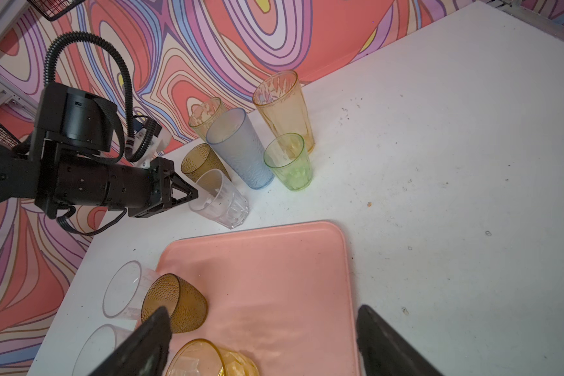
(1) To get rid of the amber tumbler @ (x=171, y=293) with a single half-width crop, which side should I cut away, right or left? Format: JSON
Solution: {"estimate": "left"}
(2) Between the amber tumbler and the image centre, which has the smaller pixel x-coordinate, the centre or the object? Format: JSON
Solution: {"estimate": "the object"}
